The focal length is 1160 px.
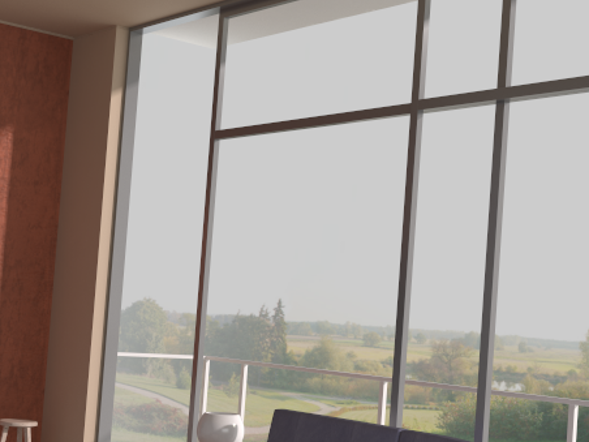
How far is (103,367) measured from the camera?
289 inches

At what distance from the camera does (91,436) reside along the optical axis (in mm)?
7290

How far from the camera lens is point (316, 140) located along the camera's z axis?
80.3 feet

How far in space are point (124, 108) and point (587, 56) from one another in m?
18.8

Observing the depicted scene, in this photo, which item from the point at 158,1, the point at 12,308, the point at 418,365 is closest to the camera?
the point at 158,1

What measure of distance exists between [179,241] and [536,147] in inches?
307

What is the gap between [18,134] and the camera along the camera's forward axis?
25.2 ft

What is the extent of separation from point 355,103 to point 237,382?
6365 millimetres

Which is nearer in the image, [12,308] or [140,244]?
[12,308]

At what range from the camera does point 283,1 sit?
6.34 m

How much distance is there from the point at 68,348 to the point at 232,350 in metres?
16.7

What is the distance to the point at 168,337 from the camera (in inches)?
952

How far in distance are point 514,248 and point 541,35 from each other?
458 cm

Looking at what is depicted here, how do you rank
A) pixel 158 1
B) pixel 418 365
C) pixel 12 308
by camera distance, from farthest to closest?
pixel 418 365 > pixel 12 308 > pixel 158 1

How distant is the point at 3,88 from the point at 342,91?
56.7 feet

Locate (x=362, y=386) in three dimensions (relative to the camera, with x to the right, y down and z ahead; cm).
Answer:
(143, 346, 2402)

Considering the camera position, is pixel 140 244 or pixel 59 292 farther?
pixel 140 244

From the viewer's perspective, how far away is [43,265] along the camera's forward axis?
25.4ft

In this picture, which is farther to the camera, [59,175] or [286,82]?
[286,82]

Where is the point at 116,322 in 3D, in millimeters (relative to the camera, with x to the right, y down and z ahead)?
(-1127, 648, 7390)

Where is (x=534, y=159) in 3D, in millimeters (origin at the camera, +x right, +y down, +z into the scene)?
(5100, -1299, 24360)

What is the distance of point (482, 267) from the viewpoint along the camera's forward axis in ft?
79.3

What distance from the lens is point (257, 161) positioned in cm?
2449
